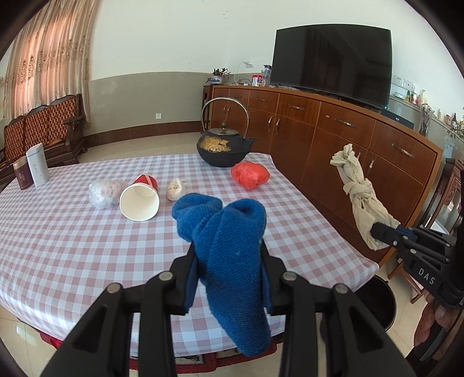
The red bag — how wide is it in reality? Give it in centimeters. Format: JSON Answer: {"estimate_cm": 7.2}
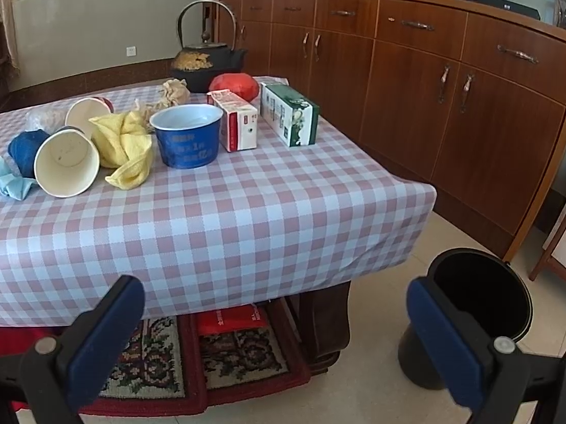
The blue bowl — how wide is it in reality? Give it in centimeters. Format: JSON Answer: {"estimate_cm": 6.8}
